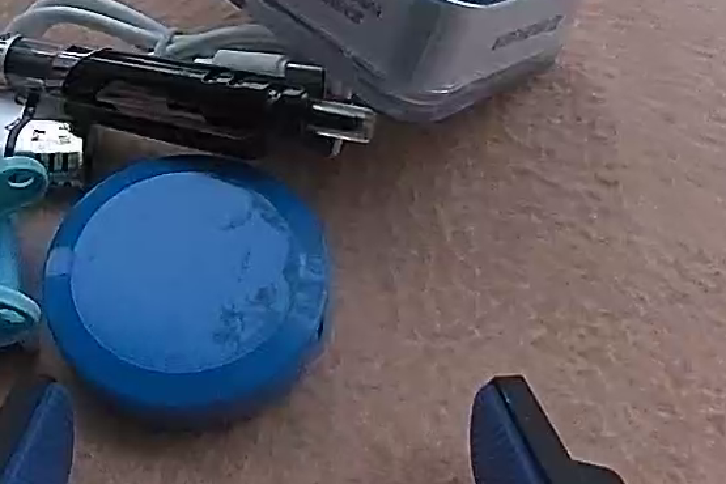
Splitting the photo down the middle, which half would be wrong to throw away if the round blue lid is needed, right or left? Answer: Left.
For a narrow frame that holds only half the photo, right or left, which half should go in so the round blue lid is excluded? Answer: Right.
